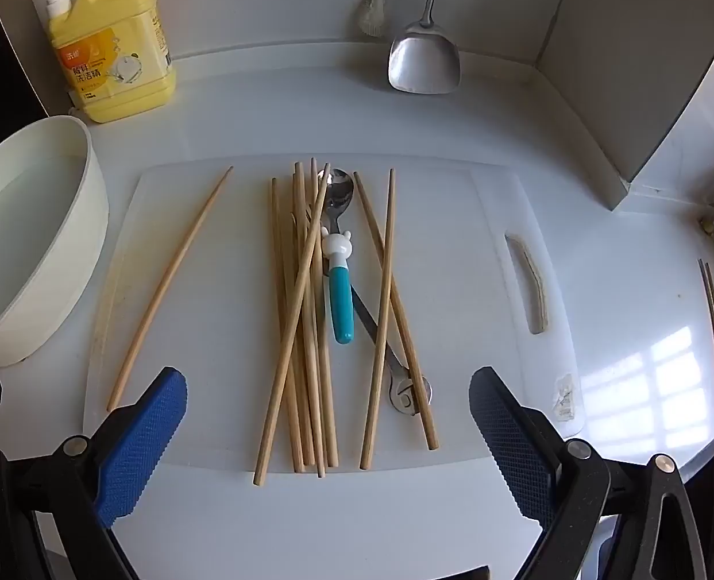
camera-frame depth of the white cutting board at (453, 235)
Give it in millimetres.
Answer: 295
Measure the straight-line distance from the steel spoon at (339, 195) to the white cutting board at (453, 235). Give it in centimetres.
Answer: 10.3
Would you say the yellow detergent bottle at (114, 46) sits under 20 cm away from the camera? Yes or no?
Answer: No
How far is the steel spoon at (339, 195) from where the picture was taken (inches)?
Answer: 11.2
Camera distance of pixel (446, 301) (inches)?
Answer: 10.5
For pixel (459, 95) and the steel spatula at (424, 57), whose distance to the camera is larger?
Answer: pixel (459, 95)
